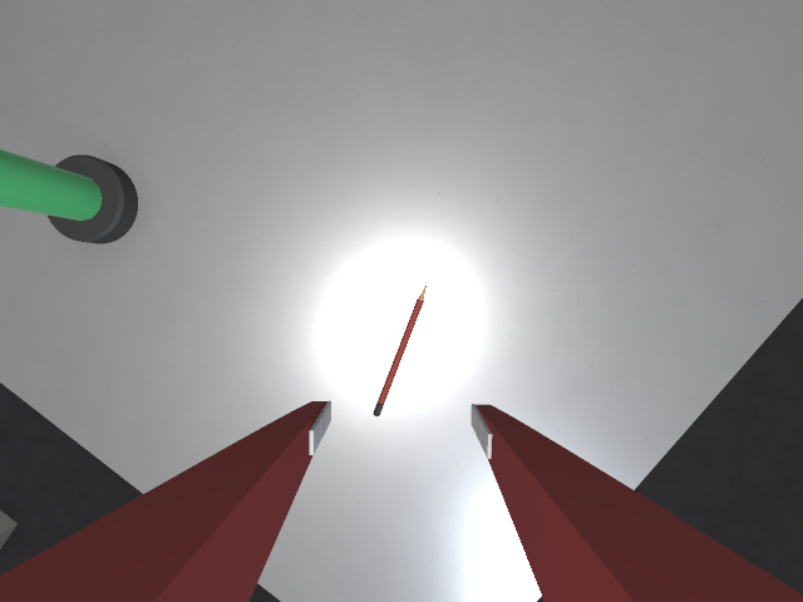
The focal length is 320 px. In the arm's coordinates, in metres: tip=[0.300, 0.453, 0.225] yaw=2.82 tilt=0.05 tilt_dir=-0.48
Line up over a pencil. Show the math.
Pencil: at (399, 354)
Where the gripper would land: (411, 341)
Gap right in the picture ≈ -0.013 m
Gap up in the picture ≈ -0.013 m
Picture right, in the arm's axes = (cos(yaw), sin(yaw)) = (cos(2.82), sin(2.82)) = (-0.949, 0.316)
Picture up, in the arm's axes = (-sin(yaw), cos(yaw)) = (-0.316, -0.949)
Move = gap right * picture right + gap up * picture up = -0.013 * (-0.949, 0.316) + (-0.013) * (-0.316, -0.949) = (0.016, 0.008) m
Goal = tip + move = (0.300, 0.453) + (0.016, 0.008) = (0.316, 0.461) m
Length of the move = sqrt(0.016^2 + 0.008^2) = 0.018 m
Lined up to begin with (within 0.02 m)? 0.018 < 0.02, so yes
